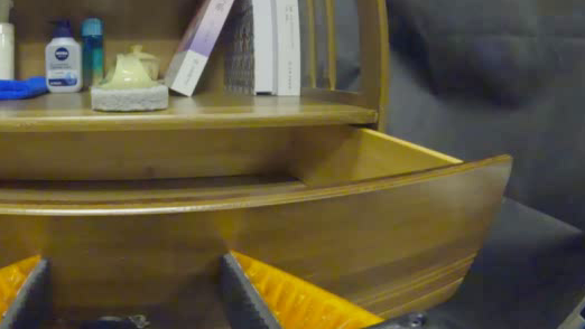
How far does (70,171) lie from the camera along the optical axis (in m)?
0.388

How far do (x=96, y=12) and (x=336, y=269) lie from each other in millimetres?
600

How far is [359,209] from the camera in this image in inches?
7.22

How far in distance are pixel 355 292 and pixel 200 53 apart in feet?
1.295

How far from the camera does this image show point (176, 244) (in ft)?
0.472

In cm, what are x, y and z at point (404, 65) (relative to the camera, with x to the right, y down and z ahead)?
(32.8, -28.0, 92.3)

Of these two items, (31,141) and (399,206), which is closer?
(399,206)

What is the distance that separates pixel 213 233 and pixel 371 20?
30.7 centimetres

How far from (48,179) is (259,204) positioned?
363 mm

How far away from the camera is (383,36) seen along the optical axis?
13.45 inches

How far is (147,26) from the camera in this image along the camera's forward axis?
21.84 inches

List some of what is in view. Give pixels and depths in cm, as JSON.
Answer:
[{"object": "countertop", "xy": [259, 112], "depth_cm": 34.4}, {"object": "white lotion bottle", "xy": [64, 60], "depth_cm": 47.2}, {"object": "wooden drawer", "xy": [124, 237], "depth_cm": 13.3}, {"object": "white pump bottle", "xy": [1, 41], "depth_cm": 40.4}, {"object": "stone stand", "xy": [130, 86], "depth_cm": 29.7}]

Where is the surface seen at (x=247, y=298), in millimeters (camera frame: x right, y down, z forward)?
(-12, 56, 124)

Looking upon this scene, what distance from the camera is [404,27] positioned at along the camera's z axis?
883mm

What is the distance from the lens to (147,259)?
14.0 cm

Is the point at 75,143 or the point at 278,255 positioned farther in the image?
the point at 75,143

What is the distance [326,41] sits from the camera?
1.447 feet

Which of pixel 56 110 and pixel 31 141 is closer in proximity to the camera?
pixel 56 110
